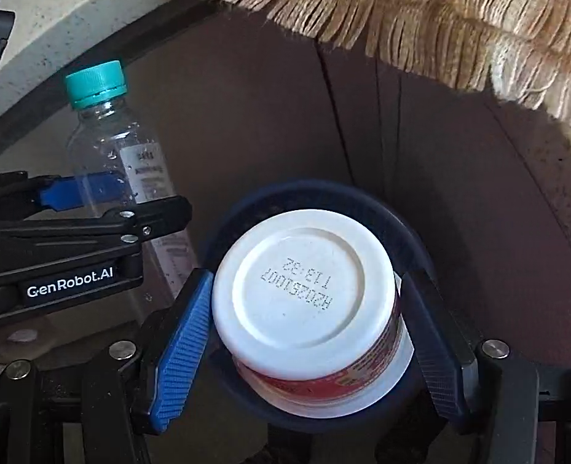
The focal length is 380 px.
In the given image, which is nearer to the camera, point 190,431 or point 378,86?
point 378,86

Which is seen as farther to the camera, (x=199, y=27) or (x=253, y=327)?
(x=199, y=27)

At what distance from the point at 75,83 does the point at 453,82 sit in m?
0.17

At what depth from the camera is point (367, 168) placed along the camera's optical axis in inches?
21.37

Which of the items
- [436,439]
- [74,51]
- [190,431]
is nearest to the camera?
[74,51]

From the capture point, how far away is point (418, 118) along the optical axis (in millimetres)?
285

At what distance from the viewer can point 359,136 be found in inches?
17.37

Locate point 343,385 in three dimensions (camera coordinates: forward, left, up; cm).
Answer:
(11.2, -1.7, -4.9)

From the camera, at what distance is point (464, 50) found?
0.333 feet

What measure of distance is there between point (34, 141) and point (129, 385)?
27.1 cm

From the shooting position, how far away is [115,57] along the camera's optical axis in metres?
0.22

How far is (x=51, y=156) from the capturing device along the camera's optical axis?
10.92 inches

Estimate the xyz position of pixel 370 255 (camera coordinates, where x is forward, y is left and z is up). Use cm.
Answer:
(11.0, -2.5, -0.7)

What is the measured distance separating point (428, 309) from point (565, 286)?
0.404 ft

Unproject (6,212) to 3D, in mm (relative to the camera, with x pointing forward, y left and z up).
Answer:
(161, 148, 4)

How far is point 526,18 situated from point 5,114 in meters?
0.32

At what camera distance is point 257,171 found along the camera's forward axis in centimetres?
43.8

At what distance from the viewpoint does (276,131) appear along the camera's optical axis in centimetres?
37.7

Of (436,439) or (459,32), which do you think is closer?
(459,32)

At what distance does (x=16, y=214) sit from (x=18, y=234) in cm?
6.6

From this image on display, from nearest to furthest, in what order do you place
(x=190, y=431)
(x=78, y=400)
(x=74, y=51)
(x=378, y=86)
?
1. (x=78, y=400)
2. (x=74, y=51)
3. (x=378, y=86)
4. (x=190, y=431)

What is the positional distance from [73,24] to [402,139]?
1.031 feet

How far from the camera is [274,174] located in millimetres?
460
